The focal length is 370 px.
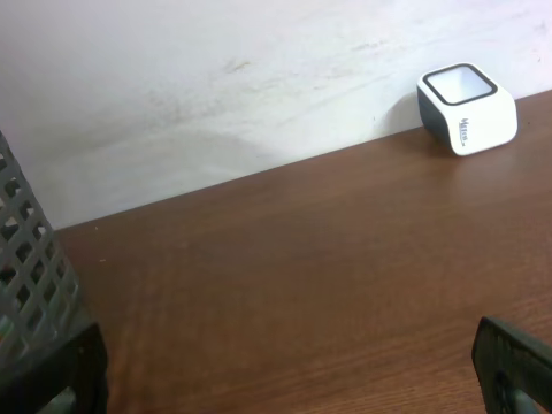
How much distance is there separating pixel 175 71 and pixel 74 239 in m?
0.33

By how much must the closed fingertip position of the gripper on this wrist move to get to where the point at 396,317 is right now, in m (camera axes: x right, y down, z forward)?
(0.096, 0.057, 0.207)

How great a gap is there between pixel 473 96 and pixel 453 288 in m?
0.30

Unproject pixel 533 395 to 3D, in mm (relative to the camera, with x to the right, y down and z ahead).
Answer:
(51, 37, 71)

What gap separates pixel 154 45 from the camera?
21.68 inches

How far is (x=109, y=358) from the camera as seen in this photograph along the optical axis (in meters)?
0.37

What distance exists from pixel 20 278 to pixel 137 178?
35.9 cm

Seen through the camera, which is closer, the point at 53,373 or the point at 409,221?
the point at 53,373

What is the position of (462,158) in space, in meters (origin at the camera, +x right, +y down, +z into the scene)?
(0.249, -0.065, 0.485)

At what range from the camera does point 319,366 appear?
0.29 m

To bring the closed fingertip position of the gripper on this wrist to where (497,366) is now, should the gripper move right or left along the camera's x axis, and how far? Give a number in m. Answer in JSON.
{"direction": "right", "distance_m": 0.047}

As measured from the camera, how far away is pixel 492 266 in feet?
1.03

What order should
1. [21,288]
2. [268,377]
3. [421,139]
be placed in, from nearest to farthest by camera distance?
1. [268,377]
2. [21,288]
3. [421,139]

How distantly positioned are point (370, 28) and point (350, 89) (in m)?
0.09

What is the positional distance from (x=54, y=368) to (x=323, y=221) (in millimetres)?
395

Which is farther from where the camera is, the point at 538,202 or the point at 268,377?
the point at 538,202

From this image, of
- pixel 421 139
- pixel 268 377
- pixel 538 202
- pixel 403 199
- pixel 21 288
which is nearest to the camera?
pixel 268 377

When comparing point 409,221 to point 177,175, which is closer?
point 409,221

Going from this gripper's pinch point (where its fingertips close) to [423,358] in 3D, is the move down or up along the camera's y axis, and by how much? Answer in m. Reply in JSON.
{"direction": "down", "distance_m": 0.076}

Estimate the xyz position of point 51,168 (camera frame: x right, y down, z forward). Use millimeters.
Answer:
(-379, -65, 643)

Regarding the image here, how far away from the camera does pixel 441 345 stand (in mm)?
268

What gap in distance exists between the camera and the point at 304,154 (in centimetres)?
63.6

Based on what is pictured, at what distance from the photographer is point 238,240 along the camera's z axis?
18.89 inches

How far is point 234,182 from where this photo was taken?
2.116ft

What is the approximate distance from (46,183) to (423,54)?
0.66 metres

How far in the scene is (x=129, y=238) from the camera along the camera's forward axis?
1.894ft

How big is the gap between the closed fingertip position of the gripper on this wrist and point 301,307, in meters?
0.26
